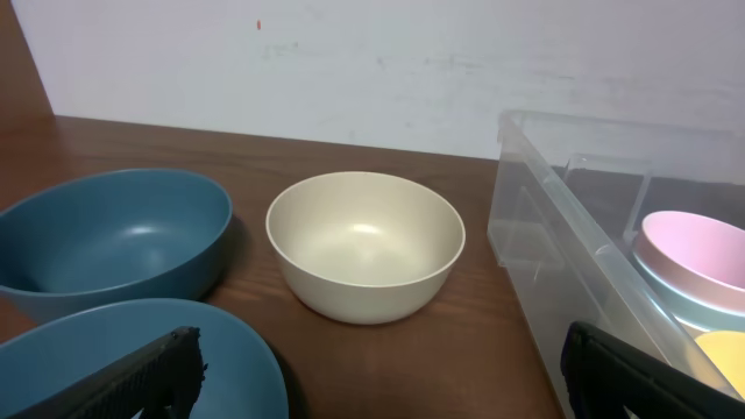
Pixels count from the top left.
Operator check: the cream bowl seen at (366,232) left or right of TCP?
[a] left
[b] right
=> a
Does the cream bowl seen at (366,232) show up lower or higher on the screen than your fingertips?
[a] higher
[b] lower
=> a
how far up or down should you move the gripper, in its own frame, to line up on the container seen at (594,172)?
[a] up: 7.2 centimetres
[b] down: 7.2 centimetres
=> b
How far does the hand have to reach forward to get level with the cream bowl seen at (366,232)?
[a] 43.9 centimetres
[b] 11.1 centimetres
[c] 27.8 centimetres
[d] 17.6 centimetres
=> c
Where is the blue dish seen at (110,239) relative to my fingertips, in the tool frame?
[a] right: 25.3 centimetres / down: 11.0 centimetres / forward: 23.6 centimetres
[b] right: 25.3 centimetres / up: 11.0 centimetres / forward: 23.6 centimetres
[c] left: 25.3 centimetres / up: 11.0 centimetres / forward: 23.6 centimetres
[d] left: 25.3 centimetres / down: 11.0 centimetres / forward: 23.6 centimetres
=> d
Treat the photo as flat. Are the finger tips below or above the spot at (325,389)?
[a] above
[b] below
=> a
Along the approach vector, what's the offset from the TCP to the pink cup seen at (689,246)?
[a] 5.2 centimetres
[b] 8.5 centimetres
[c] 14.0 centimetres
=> c
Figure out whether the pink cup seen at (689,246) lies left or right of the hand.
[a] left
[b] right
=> b
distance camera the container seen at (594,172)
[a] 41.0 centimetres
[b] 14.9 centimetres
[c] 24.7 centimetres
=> a
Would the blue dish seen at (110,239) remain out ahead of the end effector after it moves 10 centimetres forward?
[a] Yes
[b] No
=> a
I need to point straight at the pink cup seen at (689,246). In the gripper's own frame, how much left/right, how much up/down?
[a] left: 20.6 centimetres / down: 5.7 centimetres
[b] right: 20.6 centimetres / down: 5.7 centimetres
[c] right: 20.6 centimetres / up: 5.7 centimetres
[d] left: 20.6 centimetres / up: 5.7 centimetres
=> b
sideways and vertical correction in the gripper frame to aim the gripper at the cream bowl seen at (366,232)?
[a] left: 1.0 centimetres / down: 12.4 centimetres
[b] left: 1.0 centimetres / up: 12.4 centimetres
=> a
